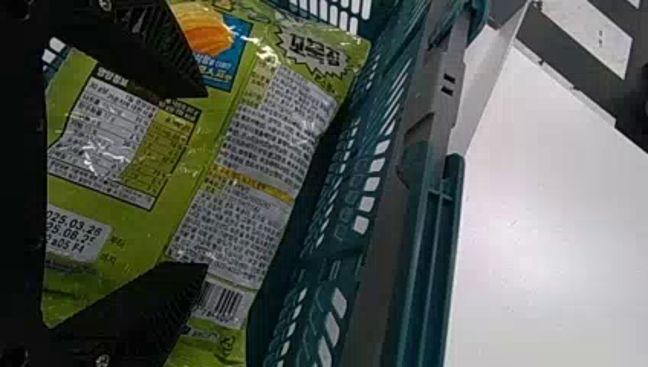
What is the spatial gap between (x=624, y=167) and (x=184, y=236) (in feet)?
1.423

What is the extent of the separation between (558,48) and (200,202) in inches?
80.47

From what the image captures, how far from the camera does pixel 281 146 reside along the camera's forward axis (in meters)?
0.206

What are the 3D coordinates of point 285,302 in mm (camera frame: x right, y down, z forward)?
(-25, 77, 212)

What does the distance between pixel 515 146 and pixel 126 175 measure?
0.322 m

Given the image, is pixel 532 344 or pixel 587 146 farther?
pixel 587 146

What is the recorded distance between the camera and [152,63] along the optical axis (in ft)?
0.453

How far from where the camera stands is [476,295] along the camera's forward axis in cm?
26.2

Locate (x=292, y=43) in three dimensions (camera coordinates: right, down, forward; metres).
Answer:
(-0.021, -0.091, 0.218)

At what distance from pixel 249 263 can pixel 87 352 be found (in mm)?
95

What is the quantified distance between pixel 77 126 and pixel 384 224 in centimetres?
17.5

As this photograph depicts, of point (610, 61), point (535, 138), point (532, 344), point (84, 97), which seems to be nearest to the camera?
point (84, 97)

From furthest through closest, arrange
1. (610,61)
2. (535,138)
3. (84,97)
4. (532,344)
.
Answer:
(610,61) > (535,138) > (532,344) > (84,97)

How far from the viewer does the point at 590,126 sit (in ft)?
1.149

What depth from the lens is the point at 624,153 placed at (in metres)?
0.355

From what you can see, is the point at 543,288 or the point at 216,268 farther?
the point at 543,288

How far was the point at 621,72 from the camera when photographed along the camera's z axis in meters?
1.769

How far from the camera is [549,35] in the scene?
1.656m

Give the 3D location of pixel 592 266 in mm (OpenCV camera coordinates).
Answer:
(250, 79, 306)

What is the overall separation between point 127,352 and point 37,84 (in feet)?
0.318

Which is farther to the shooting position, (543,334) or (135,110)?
(543,334)

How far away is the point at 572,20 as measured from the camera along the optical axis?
1.768 metres

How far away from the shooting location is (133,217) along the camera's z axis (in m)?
0.181
